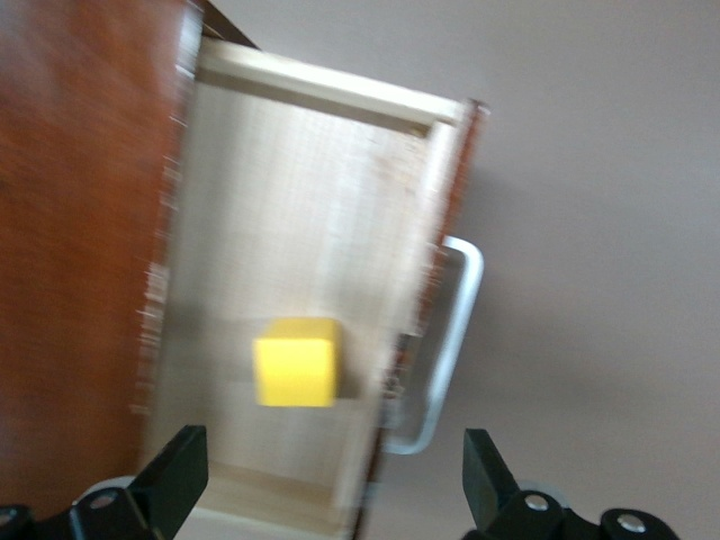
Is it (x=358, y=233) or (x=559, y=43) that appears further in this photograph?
(x=559, y=43)

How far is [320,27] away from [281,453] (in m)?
0.377

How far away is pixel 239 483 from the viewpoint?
35.1 centimetres

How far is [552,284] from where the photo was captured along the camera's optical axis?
43.6cm

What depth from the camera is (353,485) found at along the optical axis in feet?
1.009

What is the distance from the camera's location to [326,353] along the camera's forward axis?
0.948ft

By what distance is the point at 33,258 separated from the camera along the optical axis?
239 mm

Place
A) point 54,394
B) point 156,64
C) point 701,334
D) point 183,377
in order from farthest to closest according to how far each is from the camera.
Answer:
point 701,334
point 183,377
point 54,394
point 156,64

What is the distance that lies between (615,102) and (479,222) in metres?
0.162

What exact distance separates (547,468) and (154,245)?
45.4 centimetres

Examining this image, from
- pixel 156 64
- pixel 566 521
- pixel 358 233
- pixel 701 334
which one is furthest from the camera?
pixel 701 334

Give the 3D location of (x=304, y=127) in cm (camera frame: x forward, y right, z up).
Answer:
(30.4, -4.1, 10.3)

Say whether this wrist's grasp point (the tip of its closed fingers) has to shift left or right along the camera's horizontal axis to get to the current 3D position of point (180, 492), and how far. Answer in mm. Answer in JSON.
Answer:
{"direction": "left", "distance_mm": 44}

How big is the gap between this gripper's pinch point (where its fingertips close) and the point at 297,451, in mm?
217

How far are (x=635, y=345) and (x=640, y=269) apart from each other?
0.079 meters

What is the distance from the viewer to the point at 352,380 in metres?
0.342

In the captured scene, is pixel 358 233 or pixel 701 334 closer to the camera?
pixel 358 233

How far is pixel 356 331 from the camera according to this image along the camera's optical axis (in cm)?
33.4

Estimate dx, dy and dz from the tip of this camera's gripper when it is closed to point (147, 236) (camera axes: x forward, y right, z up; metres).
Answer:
(0.071, -0.106, 0.083)

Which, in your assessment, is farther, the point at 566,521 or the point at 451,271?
the point at 451,271

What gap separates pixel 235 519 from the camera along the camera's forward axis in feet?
1.061

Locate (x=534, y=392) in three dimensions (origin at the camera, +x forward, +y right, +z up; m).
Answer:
(0.458, 0.181, -0.124)

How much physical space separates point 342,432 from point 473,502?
228 millimetres

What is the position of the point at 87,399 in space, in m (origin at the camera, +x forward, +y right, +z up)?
(0.254, -0.163, -0.074)

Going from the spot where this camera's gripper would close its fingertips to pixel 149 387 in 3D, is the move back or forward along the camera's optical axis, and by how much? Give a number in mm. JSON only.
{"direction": "forward", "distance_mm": 100}

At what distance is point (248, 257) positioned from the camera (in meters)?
0.327

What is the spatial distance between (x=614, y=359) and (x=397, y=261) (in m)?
0.289
